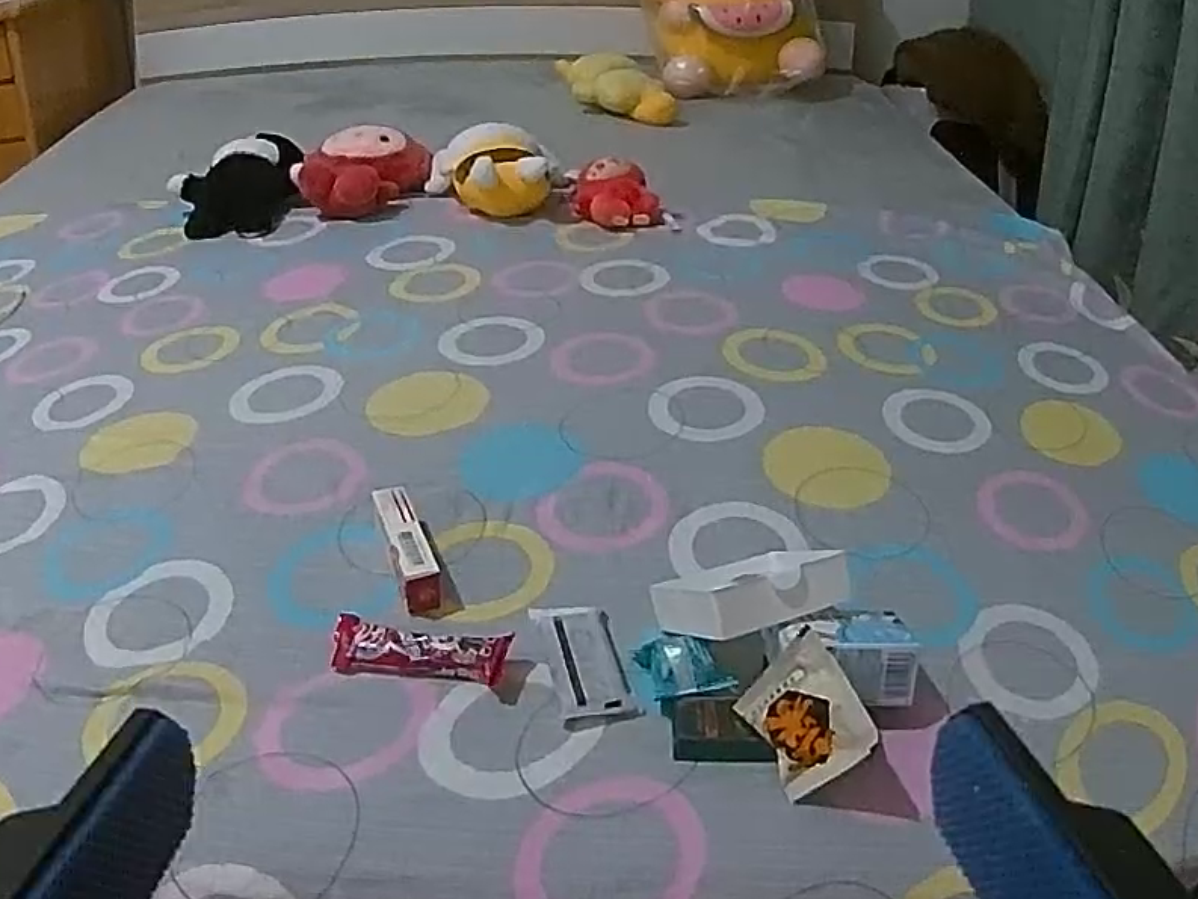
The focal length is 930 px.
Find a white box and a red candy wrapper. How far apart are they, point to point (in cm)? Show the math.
White box: pixel (750, 590), depth ≈ 51.6 cm
Red candy wrapper: pixel (422, 647), depth ≈ 54.8 cm
Gap in the image plane ≈ 19.5 cm
Depth gap = 54.8 − 51.6 = 3.2 cm
Total distance = √(gap in the image plane² + depth gap²) = √(19.5² + 3.2²) = 19.8 cm
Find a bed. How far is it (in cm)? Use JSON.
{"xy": [299, 405], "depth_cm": 81.9}
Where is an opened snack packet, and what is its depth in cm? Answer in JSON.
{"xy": [802, 724], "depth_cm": 47.3}
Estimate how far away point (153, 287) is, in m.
1.049
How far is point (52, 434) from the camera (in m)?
0.779
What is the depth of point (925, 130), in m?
1.634
